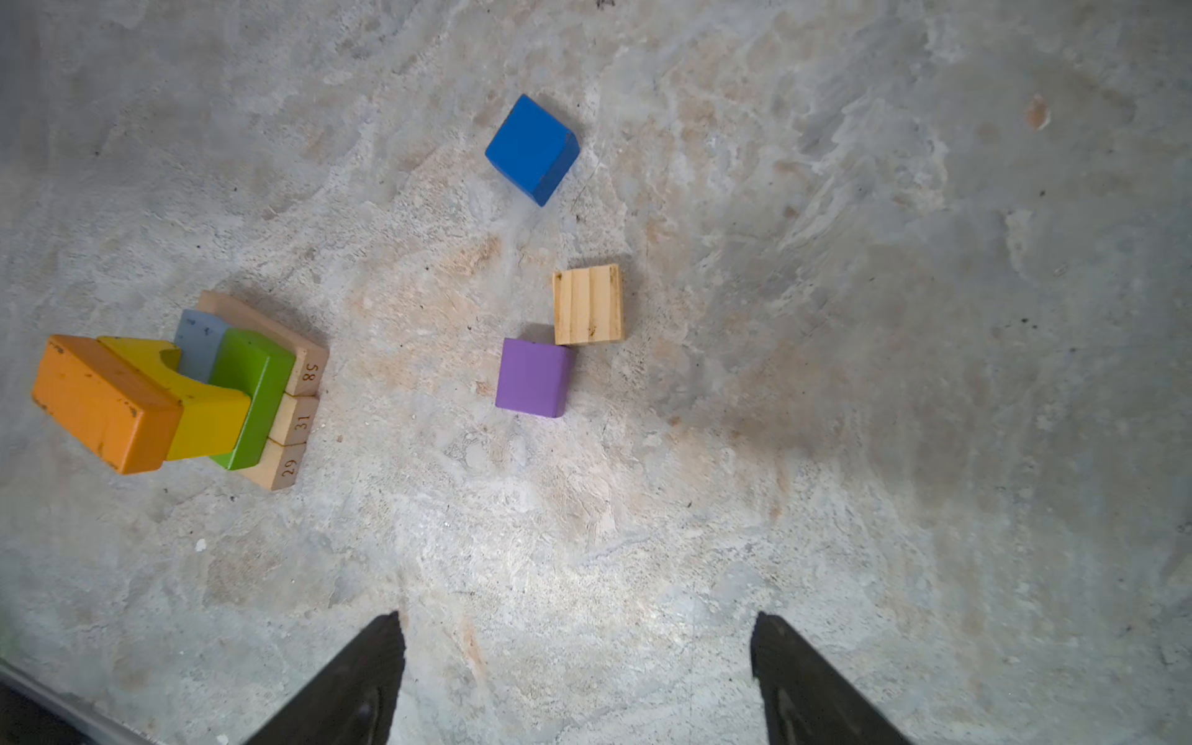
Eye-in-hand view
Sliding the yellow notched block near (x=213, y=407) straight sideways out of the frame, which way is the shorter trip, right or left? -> left
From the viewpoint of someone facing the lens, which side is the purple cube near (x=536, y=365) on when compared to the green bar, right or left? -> left
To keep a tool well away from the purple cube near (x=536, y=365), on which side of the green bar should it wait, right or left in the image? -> left
